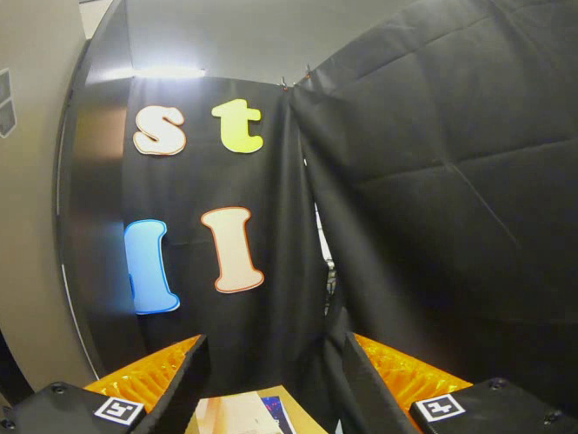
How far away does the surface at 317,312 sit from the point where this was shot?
Looking through the camera, the surface at 317,312 is about 92.3 cm away.
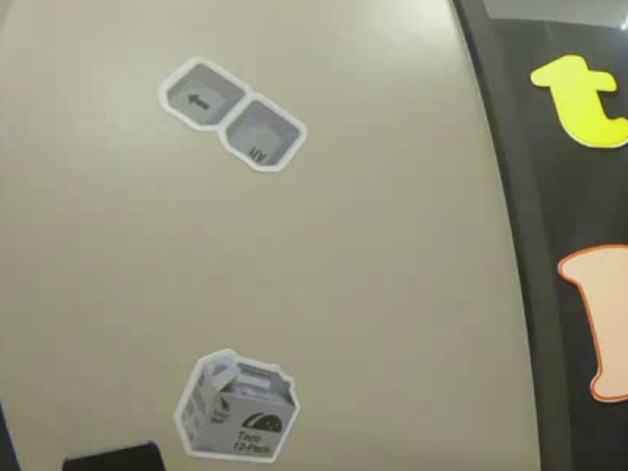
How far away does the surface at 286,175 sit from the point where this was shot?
Looking through the camera, the surface at 286,175 is about 27.9 cm away.
